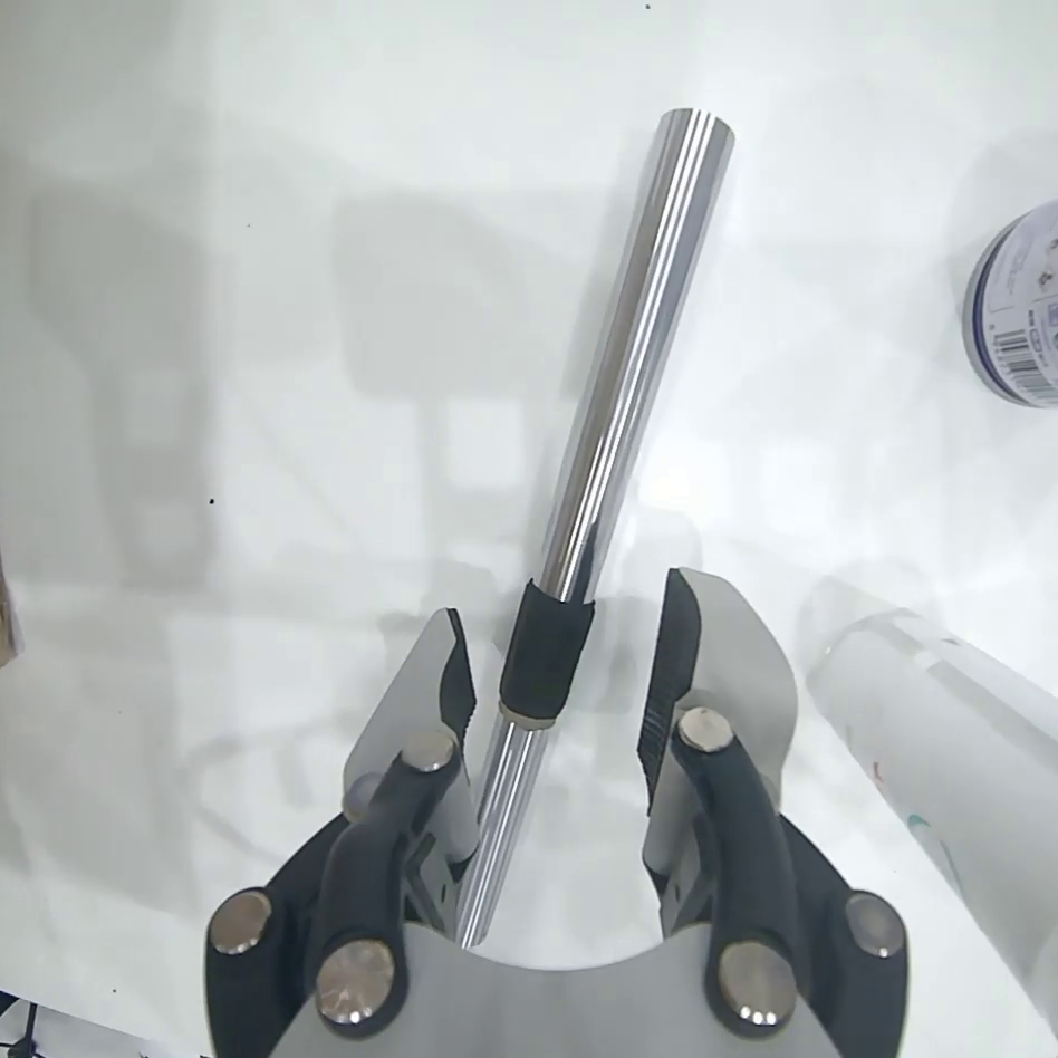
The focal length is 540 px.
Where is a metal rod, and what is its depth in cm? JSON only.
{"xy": [636, 359], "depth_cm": 12.3}
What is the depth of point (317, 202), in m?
0.120
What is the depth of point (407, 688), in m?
0.104
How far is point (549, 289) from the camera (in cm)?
12.5
